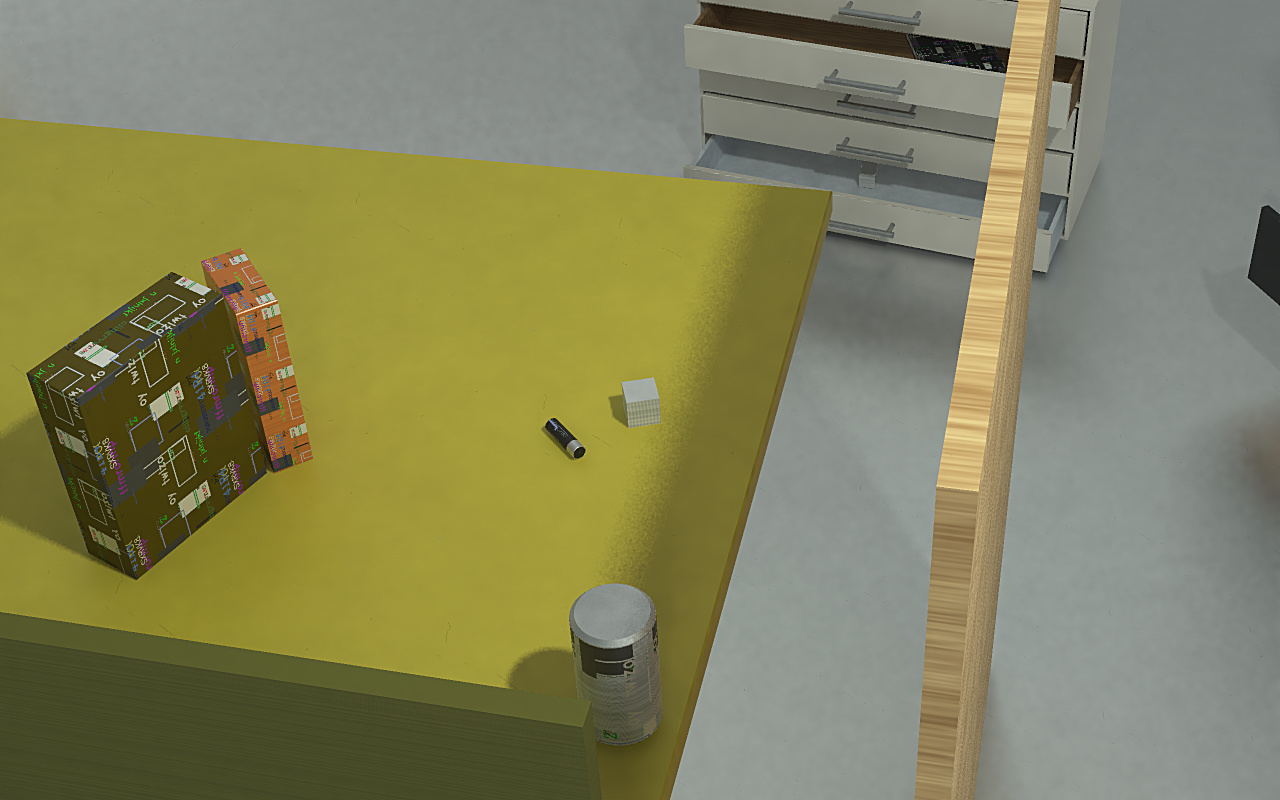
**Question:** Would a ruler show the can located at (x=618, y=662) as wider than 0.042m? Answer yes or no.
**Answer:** Yes

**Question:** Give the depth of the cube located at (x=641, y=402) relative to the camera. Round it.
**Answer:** 1.7m from the camera.

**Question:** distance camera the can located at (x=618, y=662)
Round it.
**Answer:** Its depth is about 1.4m.

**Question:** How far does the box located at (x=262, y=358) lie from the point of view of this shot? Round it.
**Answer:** Approximately 1.6m.

